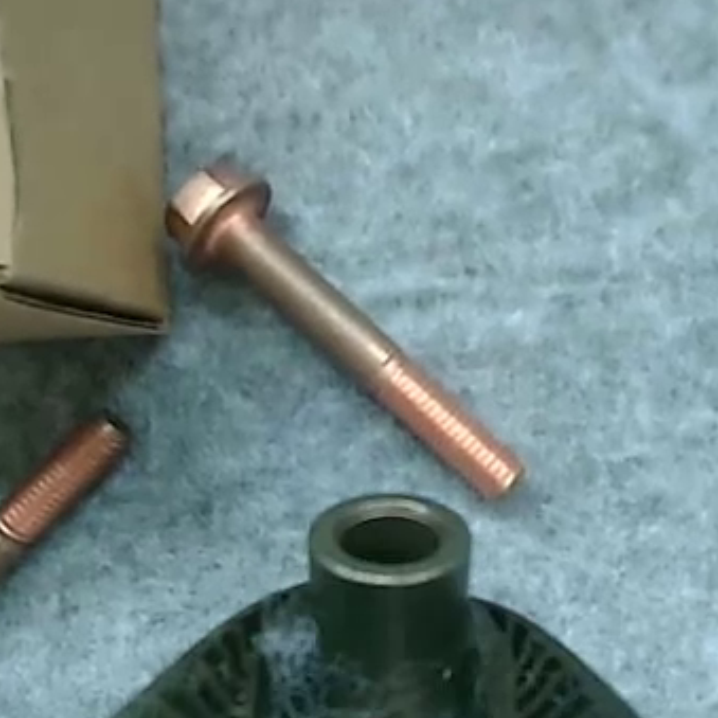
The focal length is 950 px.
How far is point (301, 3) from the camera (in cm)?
17.0
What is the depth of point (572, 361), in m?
0.162
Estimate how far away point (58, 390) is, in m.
0.180
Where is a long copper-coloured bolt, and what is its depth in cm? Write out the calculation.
Location: (217, 212)
Opposite edges: (191, 181), (455, 470)
Span in pixels = sqrt((455 - 191)^2 + (470 - 181)^2) = 391 px
Real span ≈ 6.5 cm
Distance from the camera = focal length * real span / span in pixels = 950 * 6.5 / 391 = 15.8 cm
